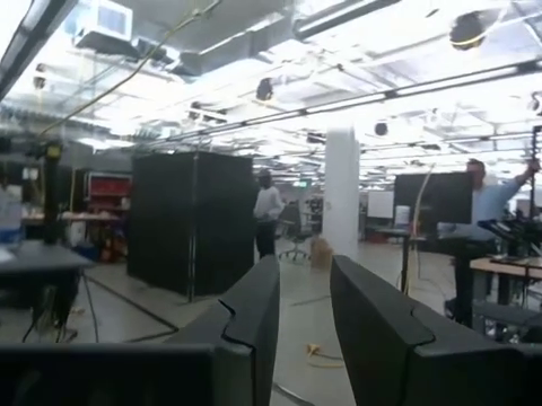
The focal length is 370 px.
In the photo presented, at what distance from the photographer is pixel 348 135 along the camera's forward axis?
5.368 metres

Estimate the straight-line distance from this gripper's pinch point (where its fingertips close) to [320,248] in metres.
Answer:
5.623

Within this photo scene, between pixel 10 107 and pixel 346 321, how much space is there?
18.511 ft

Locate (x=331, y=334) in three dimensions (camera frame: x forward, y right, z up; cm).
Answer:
(327.1, 54.0, -117.7)

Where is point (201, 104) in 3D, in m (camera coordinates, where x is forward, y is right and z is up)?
(5.532, -1.045, 1.487)

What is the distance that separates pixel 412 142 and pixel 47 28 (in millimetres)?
4548

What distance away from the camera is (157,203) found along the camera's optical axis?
4.394 meters

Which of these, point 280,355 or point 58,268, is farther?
point 280,355

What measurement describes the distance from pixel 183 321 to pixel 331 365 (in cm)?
145.0

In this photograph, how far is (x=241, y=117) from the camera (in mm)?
5600

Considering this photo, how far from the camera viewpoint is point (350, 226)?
5402mm

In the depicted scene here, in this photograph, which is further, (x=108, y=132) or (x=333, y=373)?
(x=108, y=132)

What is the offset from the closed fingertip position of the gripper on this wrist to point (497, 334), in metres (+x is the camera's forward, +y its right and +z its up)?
(2.353, 1.525, -0.873)

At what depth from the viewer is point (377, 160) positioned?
5554mm

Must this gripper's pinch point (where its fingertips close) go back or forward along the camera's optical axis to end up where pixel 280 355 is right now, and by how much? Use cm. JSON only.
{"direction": "forward", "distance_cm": 268.7}

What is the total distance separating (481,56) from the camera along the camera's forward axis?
3820mm

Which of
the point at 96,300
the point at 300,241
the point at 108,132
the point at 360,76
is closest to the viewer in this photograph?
the point at 96,300

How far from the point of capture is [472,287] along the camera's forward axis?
277.9cm

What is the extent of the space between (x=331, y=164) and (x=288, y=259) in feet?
5.753

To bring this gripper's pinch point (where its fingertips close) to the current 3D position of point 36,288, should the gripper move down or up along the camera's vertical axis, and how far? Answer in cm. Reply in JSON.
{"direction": "down", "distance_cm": 21.9}

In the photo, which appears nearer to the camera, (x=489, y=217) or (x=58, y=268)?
(x=58, y=268)

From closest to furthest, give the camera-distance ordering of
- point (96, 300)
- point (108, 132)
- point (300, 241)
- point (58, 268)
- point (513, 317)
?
point (58, 268), point (513, 317), point (96, 300), point (108, 132), point (300, 241)

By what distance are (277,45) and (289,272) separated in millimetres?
3277

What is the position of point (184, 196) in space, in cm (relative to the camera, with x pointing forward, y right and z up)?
(401.0, -94.2, 6.8)

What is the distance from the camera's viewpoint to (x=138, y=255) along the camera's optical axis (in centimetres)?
474.4

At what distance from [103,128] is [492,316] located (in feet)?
16.523

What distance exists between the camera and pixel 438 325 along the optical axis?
0.065m
